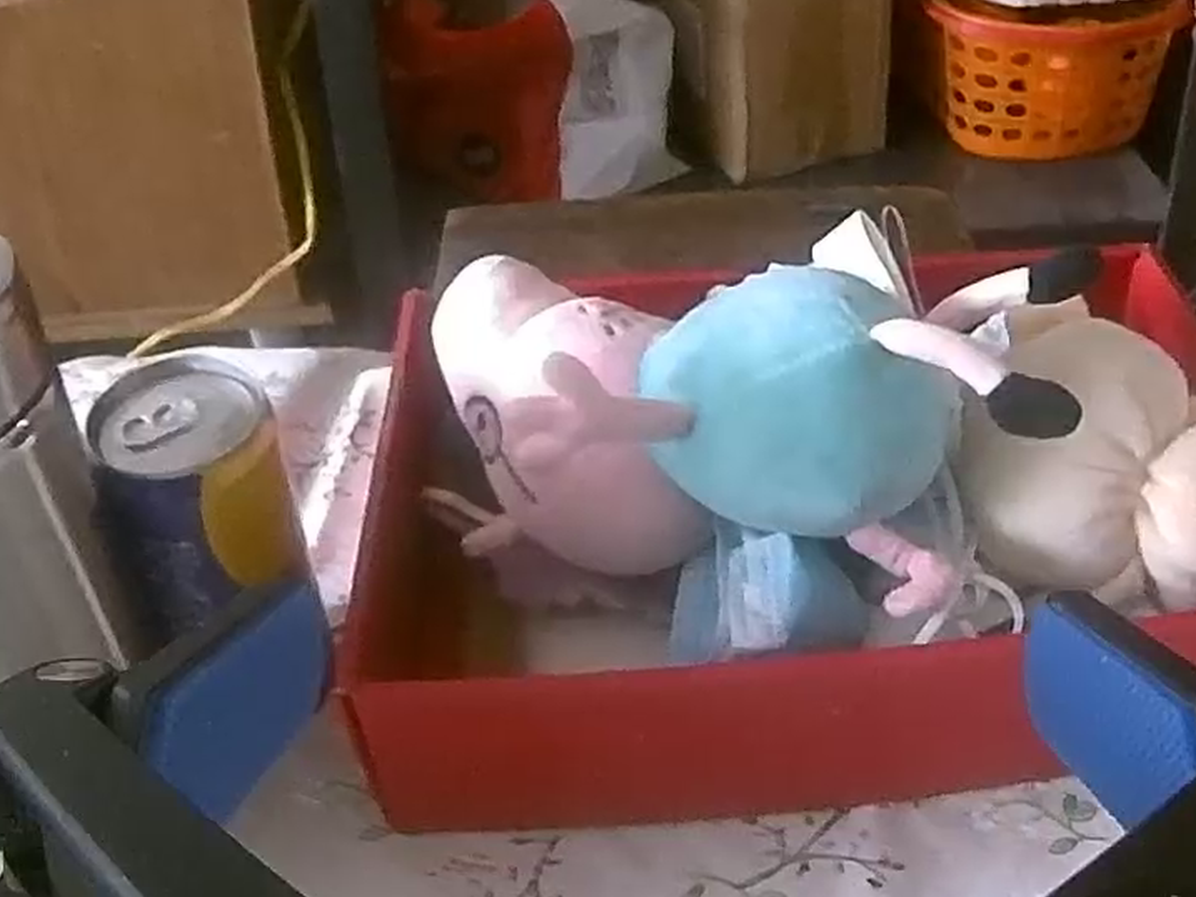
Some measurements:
Question: Should a planner that only sees the right half of the picture be able to grasp the red box near (x=789, y=732)?
Answer: yes

Question: From the camera's own point of view, is the blue plush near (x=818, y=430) toward its right or left?
Answer: right

Question: In an upside-down mirrored copy of this picture, flipped only top to bottom, which half holds the blue plush: left or right?
Answer: right

